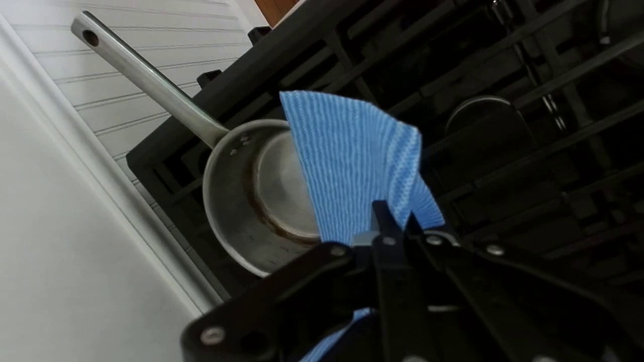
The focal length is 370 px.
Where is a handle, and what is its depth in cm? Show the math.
Pixel: (150, 81)
Edges: (140, 88), (157, 68)
Apparent size = √((157 - 140)² + (88 - 68)²) = 26 px
Real size ≈ 2.3 cm
Distance from the camera = focal length × real size / apparent size = 370 × 2.3 / 26 = 32.7 cm
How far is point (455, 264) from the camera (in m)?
0.11
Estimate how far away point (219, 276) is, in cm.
49.4
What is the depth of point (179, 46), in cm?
83.5
